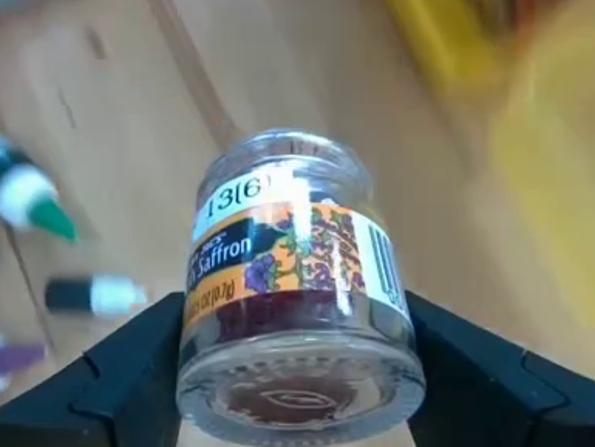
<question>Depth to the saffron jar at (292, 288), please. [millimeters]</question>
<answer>Maybe 74 millimeters.</answer>
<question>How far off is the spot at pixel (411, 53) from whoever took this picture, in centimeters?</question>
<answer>26.0 centimeters.</answer>
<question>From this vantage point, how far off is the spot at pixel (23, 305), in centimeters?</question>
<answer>24.6 centimeters.</answer>
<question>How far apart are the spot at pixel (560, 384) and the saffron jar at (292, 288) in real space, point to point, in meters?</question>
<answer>They're about 0.038 meters apart.</answer>
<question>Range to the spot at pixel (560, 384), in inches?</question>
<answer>2.7 inches.</answer>
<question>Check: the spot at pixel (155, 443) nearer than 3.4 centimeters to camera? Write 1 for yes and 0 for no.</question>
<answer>0</answer>
